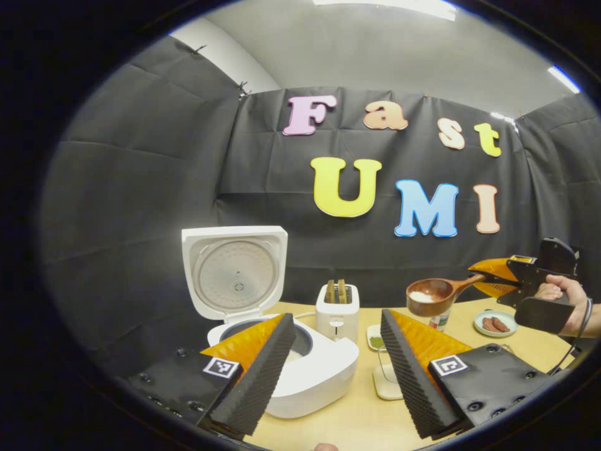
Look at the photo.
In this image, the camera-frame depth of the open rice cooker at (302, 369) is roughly 25.2 cm.
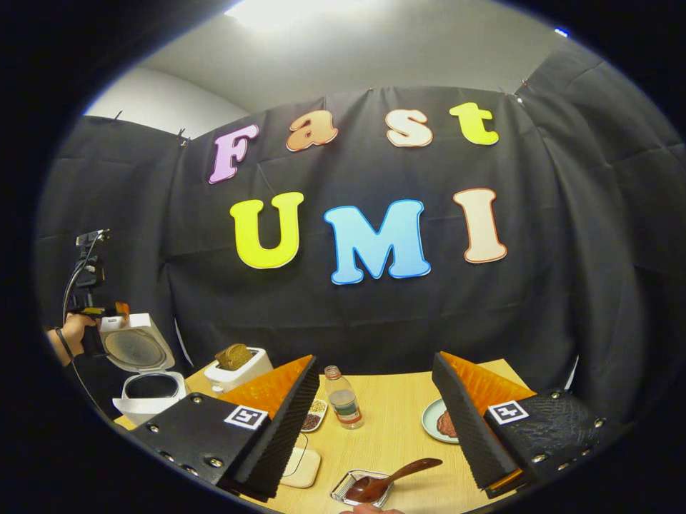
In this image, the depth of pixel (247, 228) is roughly 88.0 cm.
